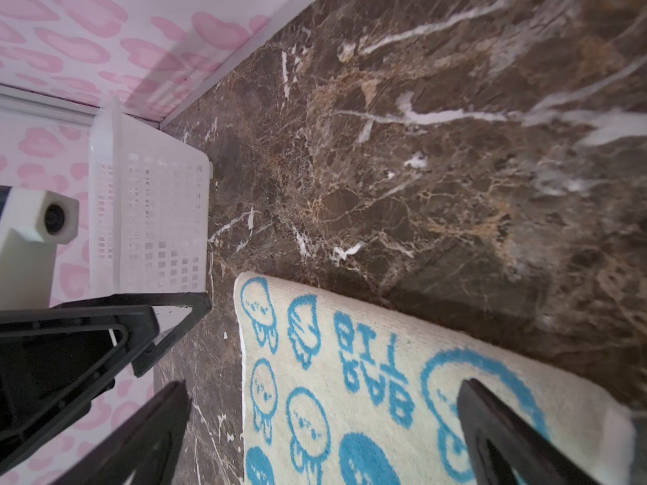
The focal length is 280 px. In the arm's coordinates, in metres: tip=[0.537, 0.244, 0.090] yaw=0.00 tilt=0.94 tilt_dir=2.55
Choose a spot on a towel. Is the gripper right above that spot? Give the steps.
Towel: at (355, 373)
Going straight down, the gripper lands at: (416, 346)
Gap right in the picture: about -0.046 m
Gap up in the picture: about -0.030 m
Picture right, in the arm's axes = (cos(yaw), sin(yaw)) = (cos(0.00), sin(0.00)) = (1.000, 0.000)
Picture up, in the arm's axes = (-sin(yaw), cos(yaw)) = (0.000, 1.000)
Move = gap right * picture right + gap up * picture up = -0.046 * (1.000, 0.000) + (-0.030) * (0.000, 1.000) = (-0.046, -0.030) m
Goal = tip + move = (0.537, 0.244) + (-0.046, -0.030) = (0.491, 0.214) m
Length of the move = sqrt((-0.046)^2 + (-0.030)^2) = 0.055 m
Lined up (within 0.02 m)? 0.055 >= 0.02, so no
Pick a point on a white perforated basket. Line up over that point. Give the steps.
White perforated basket: at (147, 171)
Going straight down, the gripper lands at: (416, 346)
Gap right in the picture: about -0.264 m
Gap up in the picture: about 0.114 m
Picture right, in the arm's axes = (cos(yaw), sin(yaw)) = (cos(0.00), sin(0.00)) = (1.000, 0.000)
Picture up, in the arm's axes = (-sin(yaw), cos(yaw)) = (0.000, 1.000)
Move = gap right * picture right + gap up * picture up = -0.264 * (1.000, 0.000) + 0.114 * (0.000, 1.000) = (-0.264, 0.114) m
Goal = tip + move = (0.537, 0.244) + (-0.264, 0.114) = (0.273, 0.358) m
Length of the move = sqrt((-0.264)^2 + 0.114^2) = 0.288 m
Lined up before moving (within 0.02 m)? 0.288 >= 0.02, so no
